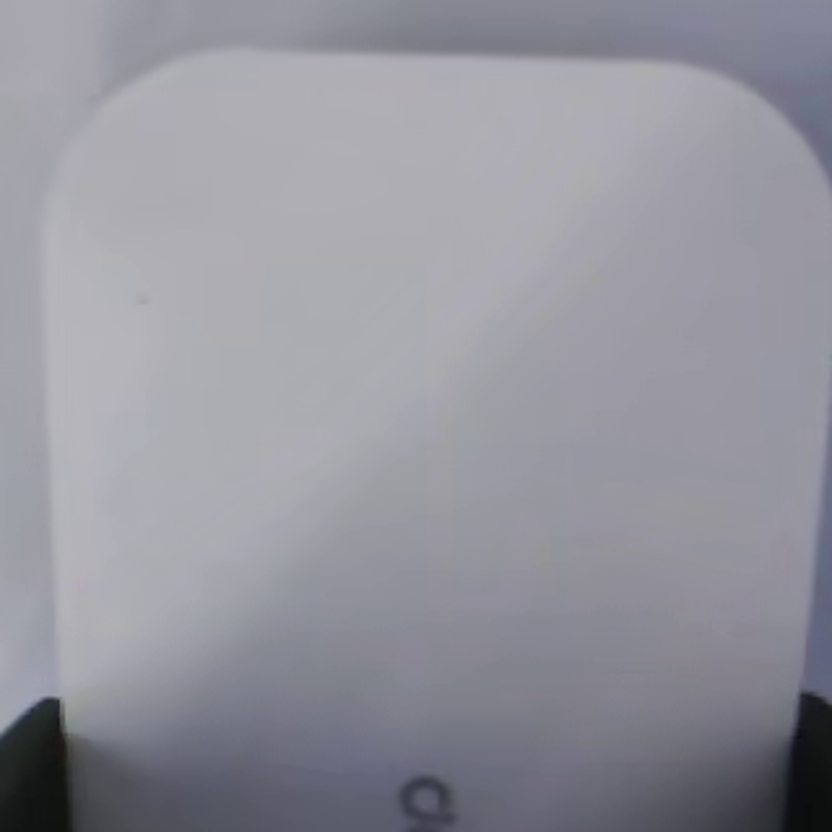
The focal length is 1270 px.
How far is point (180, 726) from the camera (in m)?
0.106
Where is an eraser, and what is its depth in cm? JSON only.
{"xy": [438, 552], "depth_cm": 10.1}
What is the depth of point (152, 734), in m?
0.106
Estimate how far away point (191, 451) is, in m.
0.100
